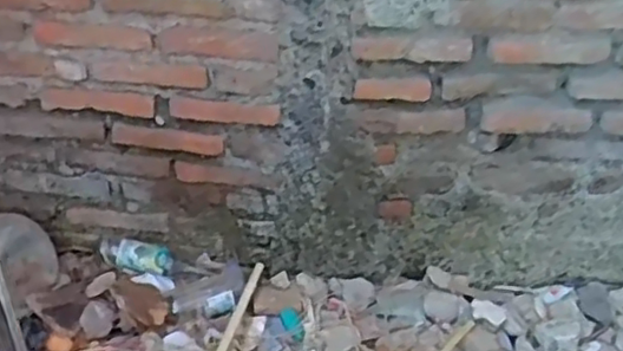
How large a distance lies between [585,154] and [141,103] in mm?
924

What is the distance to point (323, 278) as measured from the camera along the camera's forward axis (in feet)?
5.20

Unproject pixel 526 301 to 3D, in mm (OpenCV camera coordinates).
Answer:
(462, 271, 1575)

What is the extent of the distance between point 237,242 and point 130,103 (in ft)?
1.20

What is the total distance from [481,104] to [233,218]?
56.0 centimetres

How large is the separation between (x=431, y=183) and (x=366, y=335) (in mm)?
334

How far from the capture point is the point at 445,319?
1.50 meters

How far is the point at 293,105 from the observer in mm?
1395

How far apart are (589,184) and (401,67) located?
50.4cm

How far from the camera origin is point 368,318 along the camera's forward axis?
1523mm

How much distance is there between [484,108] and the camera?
4.870 feet

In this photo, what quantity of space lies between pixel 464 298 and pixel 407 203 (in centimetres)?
23.3

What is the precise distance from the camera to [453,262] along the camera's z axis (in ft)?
5.29

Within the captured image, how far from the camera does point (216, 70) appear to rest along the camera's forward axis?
4.479 ft

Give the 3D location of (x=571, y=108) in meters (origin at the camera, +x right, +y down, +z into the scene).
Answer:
(0.531, -0.137, 1.499)

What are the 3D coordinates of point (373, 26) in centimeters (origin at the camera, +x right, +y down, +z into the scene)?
(11.2, -26.8, 132.8)

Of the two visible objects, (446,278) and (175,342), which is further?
(446,278)

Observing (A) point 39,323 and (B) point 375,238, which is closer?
(A) point 39,323

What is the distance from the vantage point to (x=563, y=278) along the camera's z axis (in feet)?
5.46

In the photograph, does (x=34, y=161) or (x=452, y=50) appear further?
(x=34, y=161)

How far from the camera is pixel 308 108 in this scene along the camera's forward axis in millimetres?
1400
